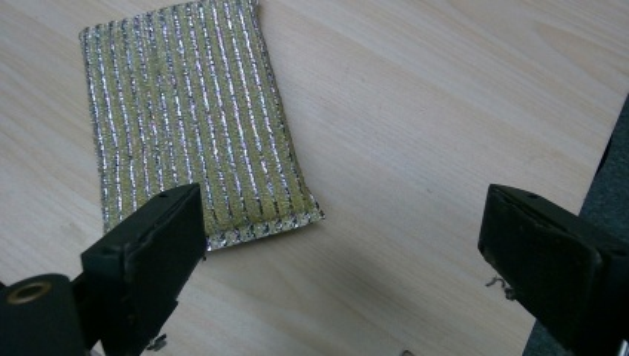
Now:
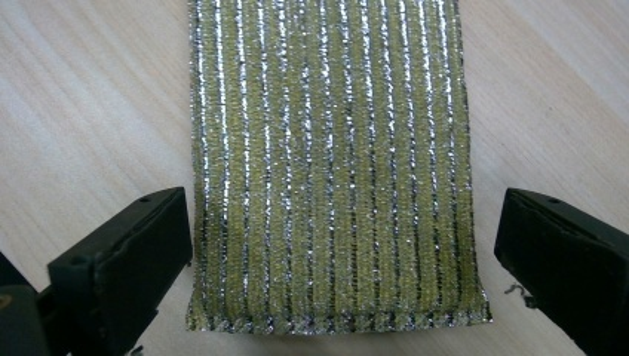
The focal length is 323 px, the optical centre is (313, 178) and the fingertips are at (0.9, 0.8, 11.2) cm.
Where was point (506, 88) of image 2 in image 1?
[315, 62]
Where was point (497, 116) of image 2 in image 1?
[313, 81]
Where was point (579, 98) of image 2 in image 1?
[365, 58]
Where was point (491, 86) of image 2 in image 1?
[305, 64]
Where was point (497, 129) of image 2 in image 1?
[315, 89]
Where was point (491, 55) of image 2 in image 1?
[300, 45]
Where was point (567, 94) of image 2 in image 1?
[356, 57]
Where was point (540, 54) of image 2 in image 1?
[332, 38]
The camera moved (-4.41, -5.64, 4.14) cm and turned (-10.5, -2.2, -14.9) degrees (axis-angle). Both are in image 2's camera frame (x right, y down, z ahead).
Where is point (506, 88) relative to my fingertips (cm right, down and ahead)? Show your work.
Same point in image 1: (315, 62)
Lens distortion: small
Without the rotation = (315, 62) rotated by (10.5, 2.2, 14.9) degrees = (369, -3)
Parallax in x = 369 - 506 = -137 px
Pixels from centre = 369 - 313 = 56 px
Depth = (focal length * move right - pixels from centre * move ahead) / parallax = (323 * (-4.41) - 56 * 4.14) / (-137) = (-1424.43 - 231.84) / (-137) = -1656.27 / (-137) = 12.1 cm
Right of the camera = (x - centre x) * depth / focal length = (506 - 313) * 12.1 / 323 = 7.2 cm
Down from the camera = (y - centre y) * depth / focal length = (88 - 178) * 12.1 / 323 = -3.4 cm
Offset = (right, down, depth) - fingertips = (7.2, -3.4, 12.1) - (0.9, 0.8, 11.2) = (6.3, -4.2, 0.9) cm
Between the fingers? no
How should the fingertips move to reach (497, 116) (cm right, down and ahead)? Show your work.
Same point in image 1: (313, 81)
Lens distortion: small
Without the rotation = (313, 81) rotated by (10.5, 2.2, 14.9) degrees = (361, 18)
Parallax in x = 361 - 497 = -136 px
Pixels from centre = 361 - 313 = 48 px
Depth = (focal length * move right - pixels from centre * move ahead) / parallax = (323 * (-4.41) - 48 * 4.14) / (-136) = (-1424.43 - 198.72) / (-136) = -1623.15 / (-136) = 11.9 cm
Right of the camera = (x - centre x) * depth / focal length = (497 - 313) * 11.9 / 323 = 6.8 cm
Down from the camera = (y - centre y) * depth / focal length = (116 - 178) * 11.9 / 323 = -2.3 cm
Offset = (right, down, depth) - fingertips = (6.8, -2.3, 11.9) - (0.9, 0.8, 11.2) = (5.9, -3.1, 0.7) cm
Between the fingers? no
